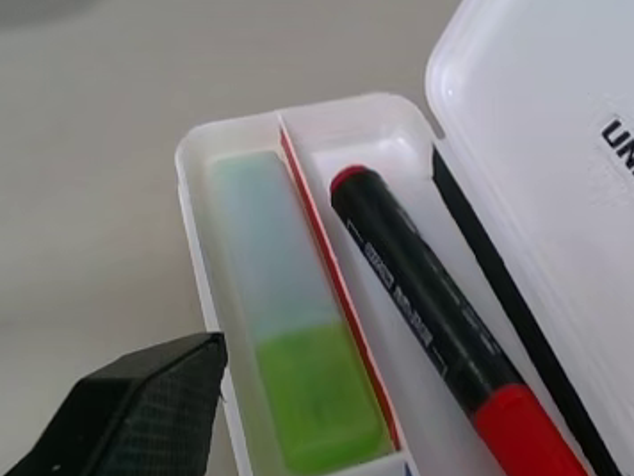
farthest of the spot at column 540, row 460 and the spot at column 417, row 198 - The spot at column 417, row 198.
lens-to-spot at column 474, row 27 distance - 24.1 cm.
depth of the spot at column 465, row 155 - 23.3 cm.
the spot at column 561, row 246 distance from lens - 19.5 cm.
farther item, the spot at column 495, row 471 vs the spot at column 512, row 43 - The spot at column 512, row 43.
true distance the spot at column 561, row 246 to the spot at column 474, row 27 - 8.9 cm.
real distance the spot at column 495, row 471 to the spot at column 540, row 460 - 1.5 cm.
